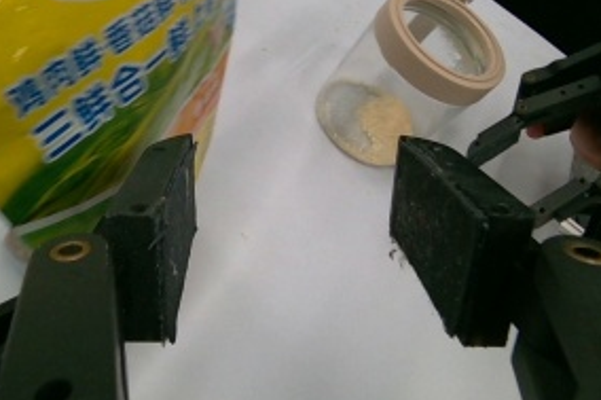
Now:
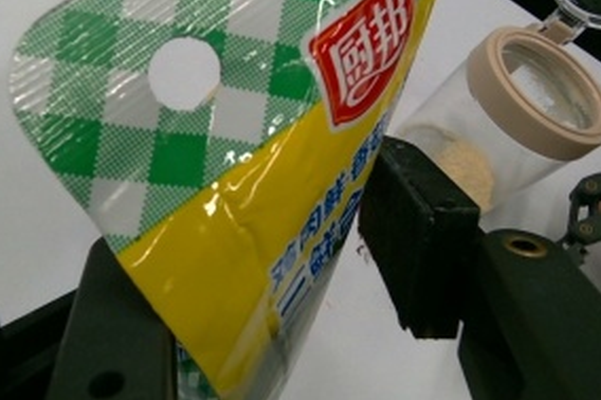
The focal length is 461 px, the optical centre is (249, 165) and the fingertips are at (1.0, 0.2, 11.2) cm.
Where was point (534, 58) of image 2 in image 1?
[442, 15]
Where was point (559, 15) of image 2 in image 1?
out of view
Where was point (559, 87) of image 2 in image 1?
[464, 42]
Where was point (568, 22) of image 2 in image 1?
out of view
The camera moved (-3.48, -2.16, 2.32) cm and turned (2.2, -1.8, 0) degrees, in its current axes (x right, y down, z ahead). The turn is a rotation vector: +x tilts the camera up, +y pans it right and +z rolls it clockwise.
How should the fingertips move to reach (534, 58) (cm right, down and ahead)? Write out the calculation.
Same point in image 1: (442, 15)
Lens distortion: small
Without the rotation = (442, 15) rotated by (-2.2, 1.8, 0) degrees = (457, 32)
Shift in x = 457 - 534 = -77 px
Pixels from centre = 457 - 249 = 208 px
Depth = (focal length * move right - pixels from centre * move ahead) / shift = (461 * (-3.48) - 208 * 2.32) / (-77) = (-1604.28 - 482.56) / (-77) = -2086.84 / (-77) = 27.1 cm
Right of the camera: about 16.9 cm
Down from the camera: about -6.4 cm
From the fingertips = (right, down, depth) - fingertips = (16.9, -6.4, 27.1) - (1.0, 0.2, 11.2) = (15.9, -6.6, 15.9) cm
Between the fingers? no
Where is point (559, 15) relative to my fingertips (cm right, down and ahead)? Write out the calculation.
Same point in image 1: out of view, so can't triangulate
Depth by eye: about 26.2 cm
Right of the camera: about 17.8 cm
Down from the camera: about -8.6 cm
From the fingertips = (right, down, depth) - fingertips = (17.8, -8.6, 26.2) - (1.0, 0.2, 11.2) = (16.8, -8.8, 15.0) cm
Between the fingers? no
